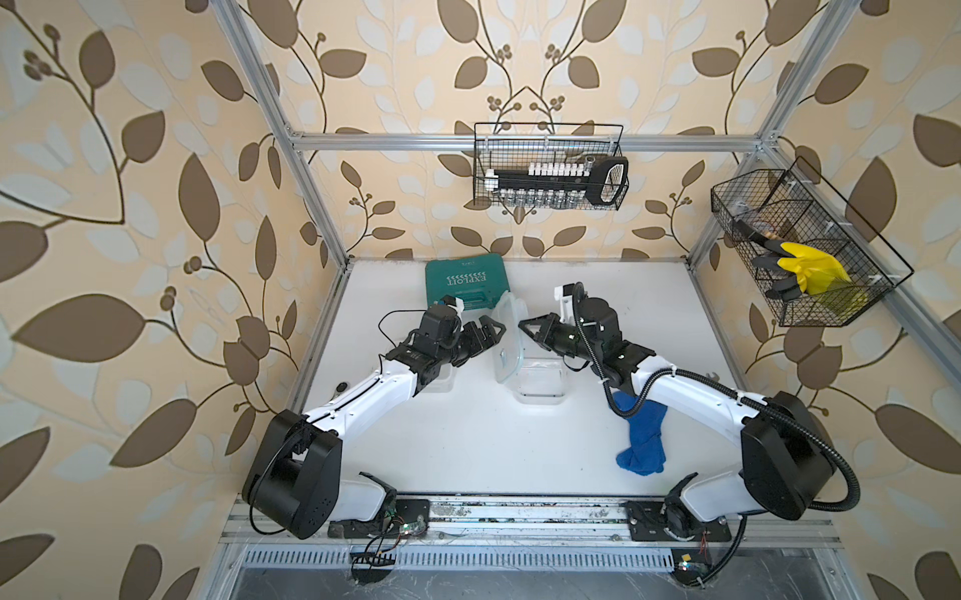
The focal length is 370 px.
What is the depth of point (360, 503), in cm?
58.5
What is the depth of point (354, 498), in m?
0.559
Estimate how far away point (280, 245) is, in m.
0.927
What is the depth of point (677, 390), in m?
0.540
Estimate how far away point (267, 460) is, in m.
0.436
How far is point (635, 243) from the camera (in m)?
1.210
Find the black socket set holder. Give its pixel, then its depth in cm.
(544, 186), 86.6 cm
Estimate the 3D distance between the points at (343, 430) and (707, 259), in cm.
119.2
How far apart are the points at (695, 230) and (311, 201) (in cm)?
117.8
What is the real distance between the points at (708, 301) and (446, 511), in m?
0.990
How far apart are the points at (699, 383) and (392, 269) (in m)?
0.964
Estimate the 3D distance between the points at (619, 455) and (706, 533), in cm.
20.5
